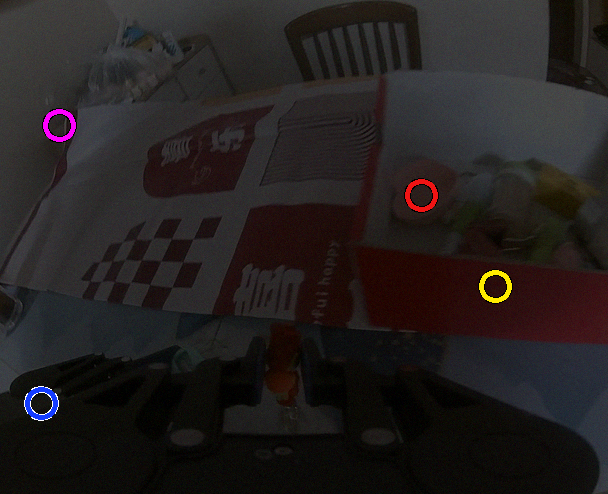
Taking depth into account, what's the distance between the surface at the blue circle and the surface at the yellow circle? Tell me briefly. Around 27.9 cm, point to point.
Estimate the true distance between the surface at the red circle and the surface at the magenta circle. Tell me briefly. Straight line: 101.3 cm.
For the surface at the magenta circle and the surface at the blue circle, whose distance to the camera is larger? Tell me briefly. Looks like the surface at the magenta circle.
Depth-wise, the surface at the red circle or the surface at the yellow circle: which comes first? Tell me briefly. That would be the surface at the yellow circle.
